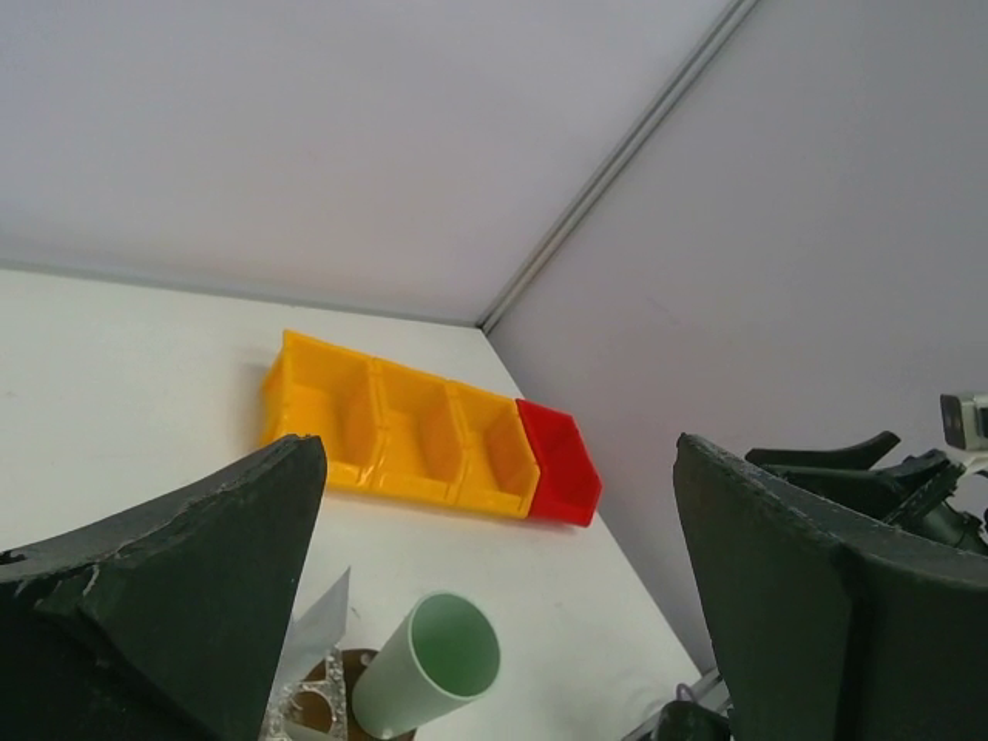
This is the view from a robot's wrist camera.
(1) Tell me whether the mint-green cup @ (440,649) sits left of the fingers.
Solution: yes
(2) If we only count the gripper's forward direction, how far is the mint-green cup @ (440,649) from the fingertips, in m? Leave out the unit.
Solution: 0.073
